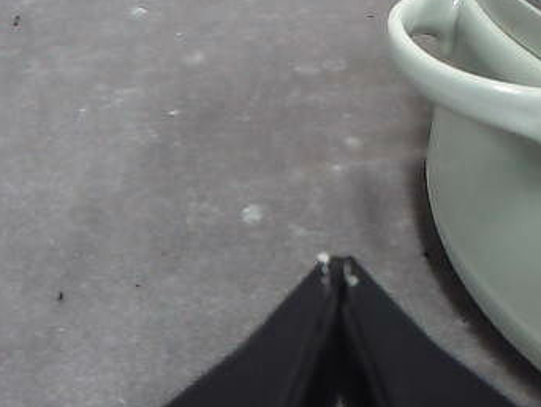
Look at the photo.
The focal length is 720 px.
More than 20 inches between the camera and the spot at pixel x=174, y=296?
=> no
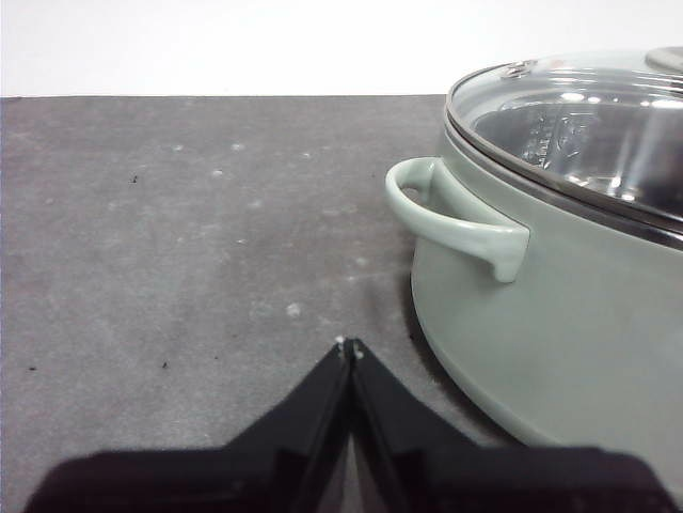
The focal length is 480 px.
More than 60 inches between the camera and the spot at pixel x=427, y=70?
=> no
